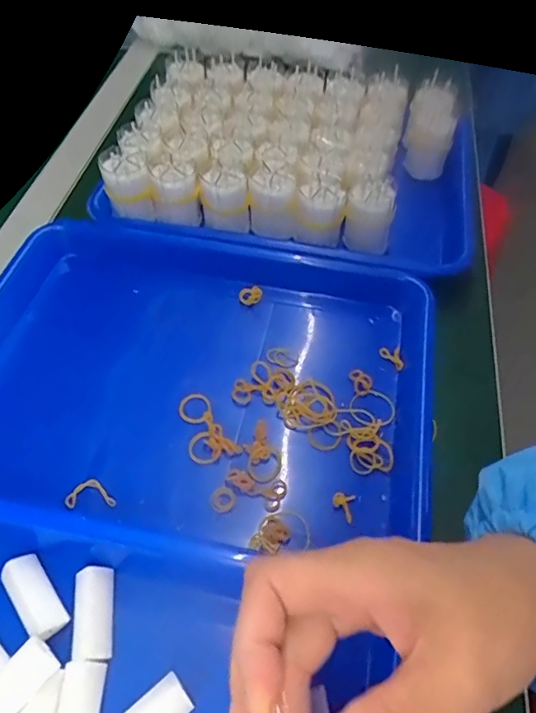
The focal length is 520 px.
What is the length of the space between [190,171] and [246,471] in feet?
0.80

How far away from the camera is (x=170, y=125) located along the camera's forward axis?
45.1 centimetres

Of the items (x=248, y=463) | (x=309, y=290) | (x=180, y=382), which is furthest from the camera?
(x=309, y=290)

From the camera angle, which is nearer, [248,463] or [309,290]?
[248,463]

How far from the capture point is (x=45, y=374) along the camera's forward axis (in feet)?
1.29

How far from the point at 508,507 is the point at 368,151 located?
31.5 centimetres

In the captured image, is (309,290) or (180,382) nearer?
(180,382)

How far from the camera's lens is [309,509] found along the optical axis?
320 mm

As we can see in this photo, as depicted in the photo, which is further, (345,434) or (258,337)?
(258,337)

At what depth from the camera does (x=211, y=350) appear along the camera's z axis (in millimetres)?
398

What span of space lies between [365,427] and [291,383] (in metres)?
0.06

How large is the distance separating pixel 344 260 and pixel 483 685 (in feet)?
1.01

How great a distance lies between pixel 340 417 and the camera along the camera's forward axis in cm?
35.5

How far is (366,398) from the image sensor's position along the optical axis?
1.208 ft

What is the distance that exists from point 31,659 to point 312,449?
0.19m

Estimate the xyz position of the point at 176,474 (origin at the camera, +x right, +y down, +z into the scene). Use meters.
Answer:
(-0.059, 0.077, 0.336)

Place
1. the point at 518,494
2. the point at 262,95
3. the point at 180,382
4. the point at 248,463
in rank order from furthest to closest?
the point at 262,95
the point at 180,382
the point at 248,463
the point at 518,494

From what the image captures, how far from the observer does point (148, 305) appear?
16.51 inches

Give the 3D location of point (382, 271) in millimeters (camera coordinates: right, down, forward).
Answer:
(92, -68, 414)

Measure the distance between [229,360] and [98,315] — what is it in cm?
12.0

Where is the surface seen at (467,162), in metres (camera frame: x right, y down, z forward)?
(0.181, -0.176, 0.469)

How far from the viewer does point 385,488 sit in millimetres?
329

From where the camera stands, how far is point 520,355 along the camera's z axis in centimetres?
51.3
